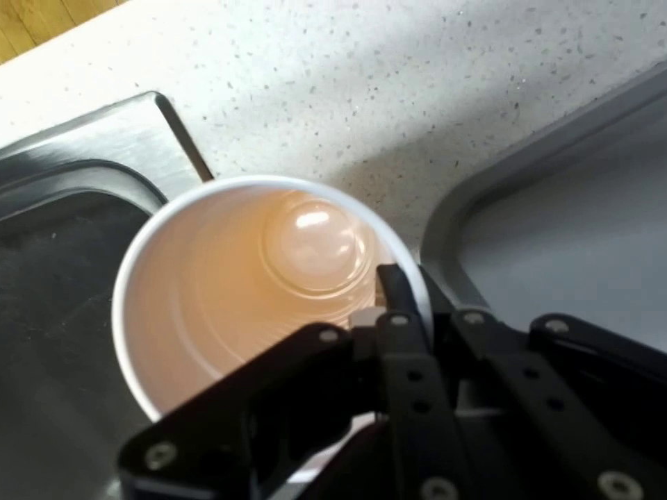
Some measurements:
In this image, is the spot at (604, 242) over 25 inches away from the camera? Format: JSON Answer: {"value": false}
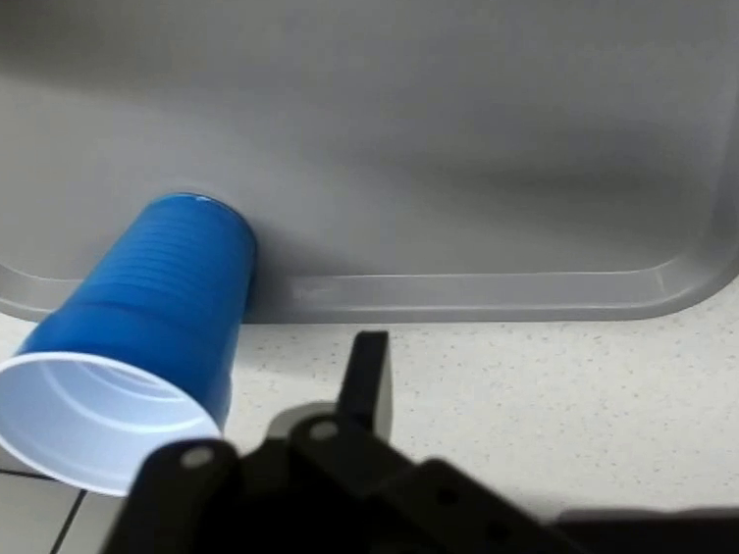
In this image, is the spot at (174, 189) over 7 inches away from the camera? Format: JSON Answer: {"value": true}
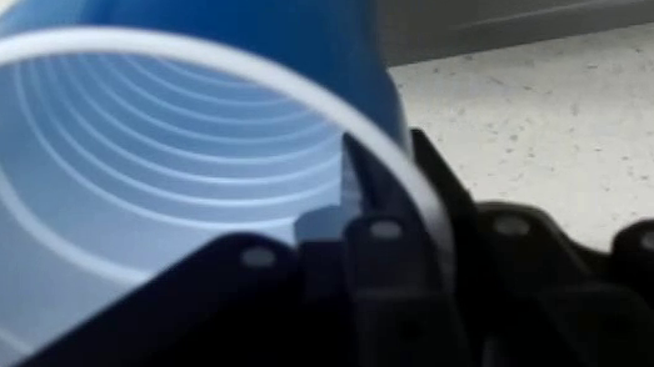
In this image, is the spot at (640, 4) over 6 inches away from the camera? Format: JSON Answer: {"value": true}
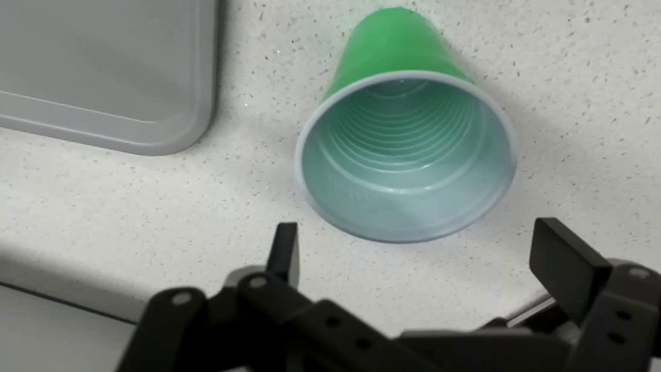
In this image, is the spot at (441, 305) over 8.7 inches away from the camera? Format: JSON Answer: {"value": true}
